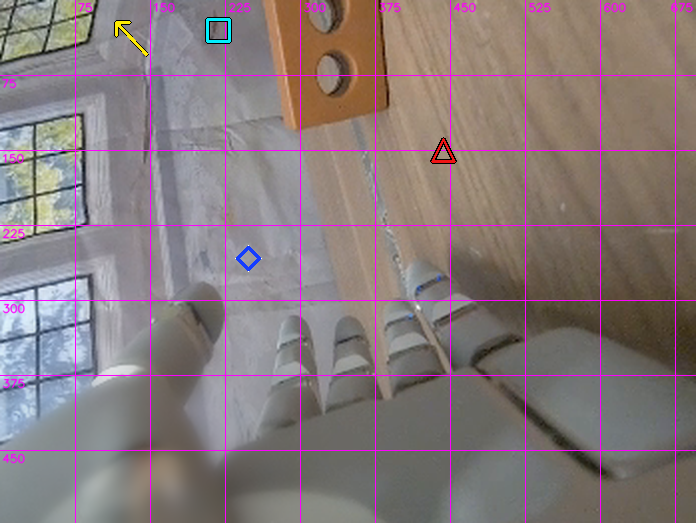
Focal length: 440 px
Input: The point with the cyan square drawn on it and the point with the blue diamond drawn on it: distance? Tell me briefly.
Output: Approximately 13 inches.
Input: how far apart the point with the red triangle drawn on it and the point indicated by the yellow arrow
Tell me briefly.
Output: That's roughly 26 inches.
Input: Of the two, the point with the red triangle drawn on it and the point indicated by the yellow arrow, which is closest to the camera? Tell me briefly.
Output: Should be the point with the red triangle drawn on it.
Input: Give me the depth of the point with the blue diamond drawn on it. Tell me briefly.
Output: I'd estimate 21 inches.
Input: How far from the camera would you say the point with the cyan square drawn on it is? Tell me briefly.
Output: About 26 inches from the camera.
